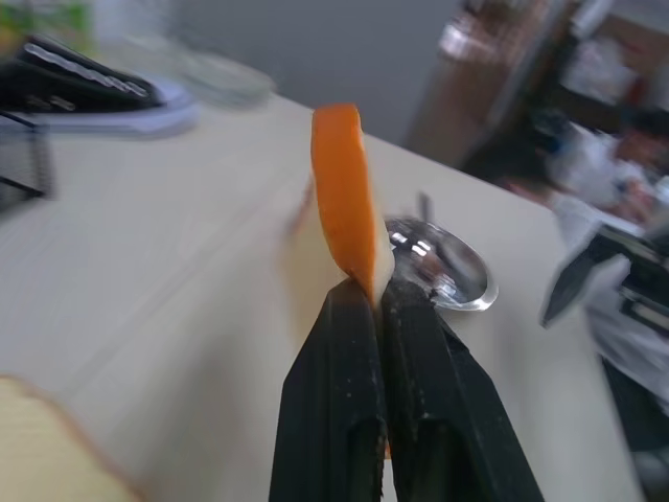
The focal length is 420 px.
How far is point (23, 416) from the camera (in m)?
0.223
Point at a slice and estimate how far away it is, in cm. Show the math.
Location: (346, 200)
Endpoints: (319, 211), (373, 201)
Apparent size = sqrt((373 - 319)^2 + (211 - 201)^2) = 55 px
Actual size ≈ 1.3 cm
Distance from the camera = focal length * actual size / apparent size = 420 * 1.3 / 55 = 9.9 cm
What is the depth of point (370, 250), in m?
0.088
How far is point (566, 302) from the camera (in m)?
0.278
